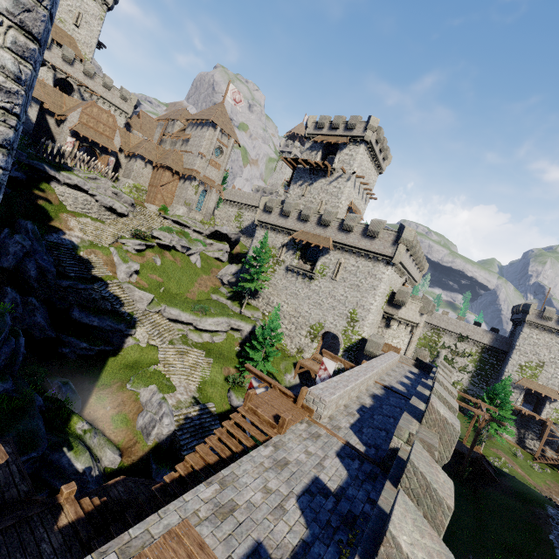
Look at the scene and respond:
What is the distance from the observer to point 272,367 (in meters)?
28.2

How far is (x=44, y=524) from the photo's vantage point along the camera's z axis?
24.1 feet

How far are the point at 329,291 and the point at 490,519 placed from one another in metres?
24.9

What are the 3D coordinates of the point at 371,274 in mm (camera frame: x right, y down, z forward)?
(10313, -538, 31281)

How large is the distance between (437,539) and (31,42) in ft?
35.0

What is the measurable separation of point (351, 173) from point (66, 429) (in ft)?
133

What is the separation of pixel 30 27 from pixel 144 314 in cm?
2667

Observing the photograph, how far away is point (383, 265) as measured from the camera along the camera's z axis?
30.8 m

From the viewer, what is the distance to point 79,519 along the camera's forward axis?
25.2ft

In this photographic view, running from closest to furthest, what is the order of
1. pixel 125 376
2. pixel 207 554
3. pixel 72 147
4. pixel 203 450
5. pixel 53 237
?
pixel 207 554 < pixel 203 450 < pixel 125 376 < pixel 53 237 < pixel 72 147

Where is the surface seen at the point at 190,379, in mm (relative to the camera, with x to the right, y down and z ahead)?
(-7910, 8923, 24938)

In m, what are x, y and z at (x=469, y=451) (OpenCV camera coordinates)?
(20.62, 18.63, 30.34)

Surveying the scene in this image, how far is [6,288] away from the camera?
20.4 meters

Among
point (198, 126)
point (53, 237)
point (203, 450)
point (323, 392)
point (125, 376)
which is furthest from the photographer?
point (198, 126)

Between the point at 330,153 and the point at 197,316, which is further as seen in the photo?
the point at 330,153

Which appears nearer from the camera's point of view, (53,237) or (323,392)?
(323,392)

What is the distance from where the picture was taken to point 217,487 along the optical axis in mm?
6867

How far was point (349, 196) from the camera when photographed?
136ft

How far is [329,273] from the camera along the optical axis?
33.9 m

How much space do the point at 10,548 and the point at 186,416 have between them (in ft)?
47.9

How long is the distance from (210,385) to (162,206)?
30.1 metres

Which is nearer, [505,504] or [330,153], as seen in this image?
[505,504]

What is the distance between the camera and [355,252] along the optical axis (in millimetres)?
32531
